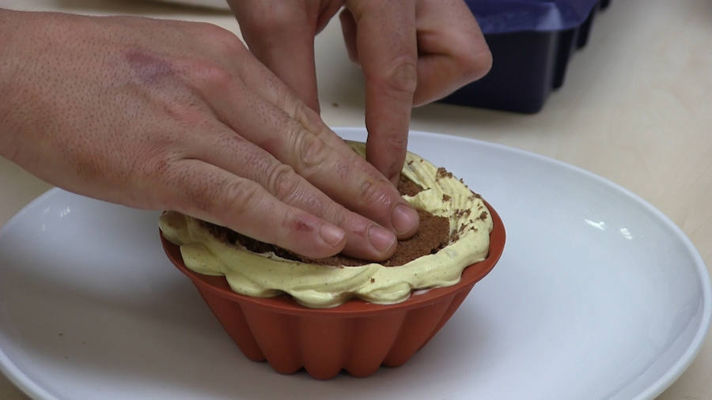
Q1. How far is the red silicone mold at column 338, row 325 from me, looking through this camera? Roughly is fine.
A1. 59 cm

